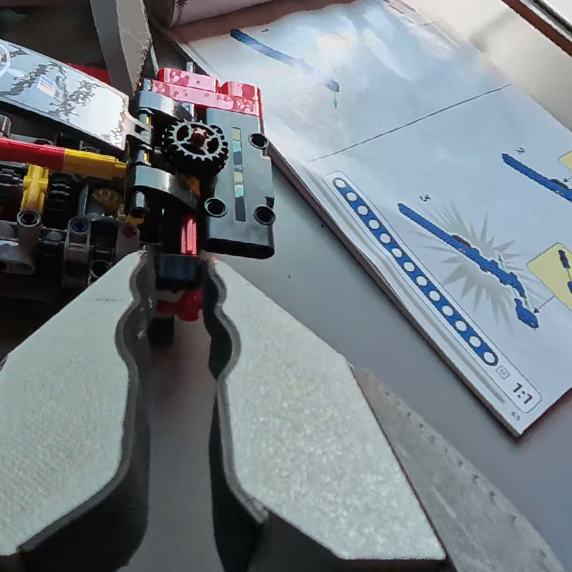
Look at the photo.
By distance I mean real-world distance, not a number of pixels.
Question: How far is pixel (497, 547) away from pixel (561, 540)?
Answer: 15.9 cm

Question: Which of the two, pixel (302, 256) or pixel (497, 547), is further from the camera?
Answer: pixel (302, 256)

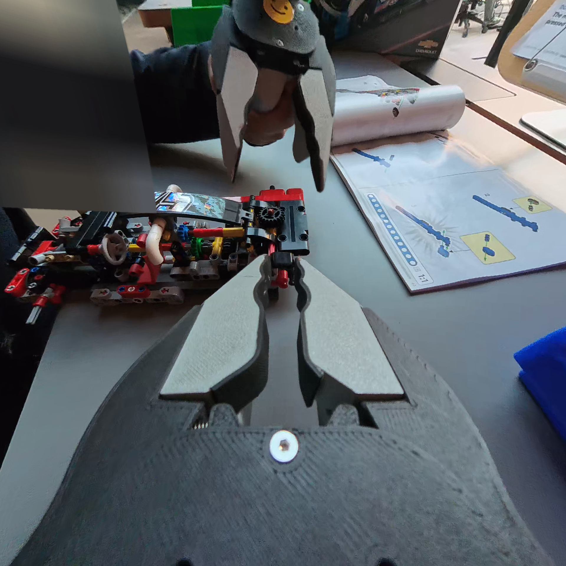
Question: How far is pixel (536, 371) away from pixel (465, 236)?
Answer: 14.2 cm

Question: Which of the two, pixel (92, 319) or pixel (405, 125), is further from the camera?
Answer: pixel (405, 125)

